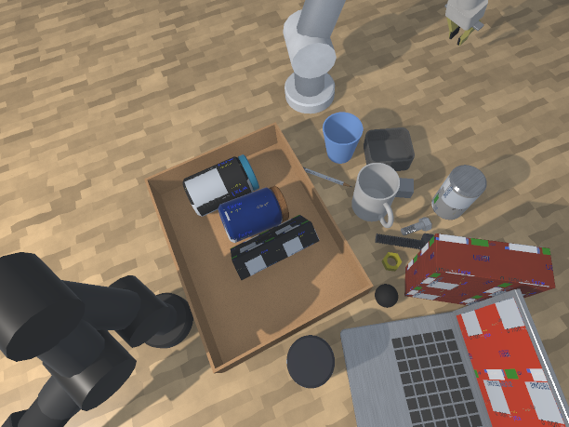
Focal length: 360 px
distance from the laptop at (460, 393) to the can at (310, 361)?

27.2 centimeters.

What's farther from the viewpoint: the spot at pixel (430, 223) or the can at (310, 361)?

The spot at pixel (430, 223).

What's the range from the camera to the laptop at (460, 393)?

60.8 centimeters.

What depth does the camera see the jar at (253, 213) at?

68.1 centimeters.

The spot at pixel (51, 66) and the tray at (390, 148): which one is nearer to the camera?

The tray at (390, 148).

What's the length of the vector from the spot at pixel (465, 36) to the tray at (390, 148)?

29.1 centimeters.

